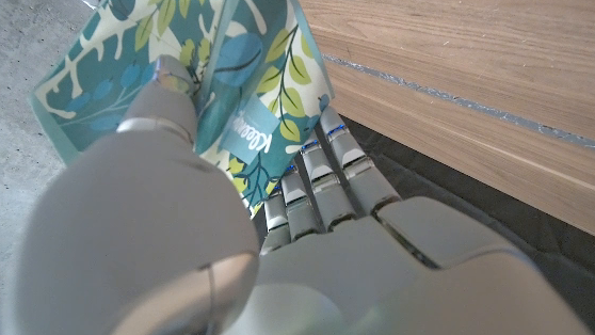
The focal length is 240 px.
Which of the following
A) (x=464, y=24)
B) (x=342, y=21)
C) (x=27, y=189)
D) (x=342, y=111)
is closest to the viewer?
(x=464, y=24)

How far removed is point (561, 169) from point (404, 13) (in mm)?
311

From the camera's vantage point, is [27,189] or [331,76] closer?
[331,76]

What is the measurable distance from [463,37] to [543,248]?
1.517 feet

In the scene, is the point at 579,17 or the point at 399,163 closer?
the point at 579,17

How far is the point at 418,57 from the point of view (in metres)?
0.342

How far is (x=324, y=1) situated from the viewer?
37.3 cm

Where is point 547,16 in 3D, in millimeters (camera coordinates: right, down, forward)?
(215, -119, 207)

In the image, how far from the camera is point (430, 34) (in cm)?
29.7

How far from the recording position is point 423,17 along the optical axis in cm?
28.4

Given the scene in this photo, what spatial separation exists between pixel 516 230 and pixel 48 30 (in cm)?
137.0

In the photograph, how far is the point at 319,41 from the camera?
0.472 m

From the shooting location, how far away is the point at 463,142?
446mm

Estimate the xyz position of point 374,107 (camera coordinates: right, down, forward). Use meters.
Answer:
(0.180, -0.127, 0.557)

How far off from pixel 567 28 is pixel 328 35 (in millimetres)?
310

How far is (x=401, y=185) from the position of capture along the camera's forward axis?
2.063 feet

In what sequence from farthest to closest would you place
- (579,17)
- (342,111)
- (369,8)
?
1. (342,111)
2. (369,8)
3. (579,17)

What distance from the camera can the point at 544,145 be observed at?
32.7 centimetres

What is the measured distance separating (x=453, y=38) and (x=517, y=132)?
17.0 cm

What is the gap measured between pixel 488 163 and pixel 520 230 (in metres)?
0.174

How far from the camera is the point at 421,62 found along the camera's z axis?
0.346 metres

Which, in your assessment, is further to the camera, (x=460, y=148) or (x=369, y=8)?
(x=460, y=148)

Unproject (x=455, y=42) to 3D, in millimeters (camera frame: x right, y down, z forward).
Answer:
(187, -135, 283)
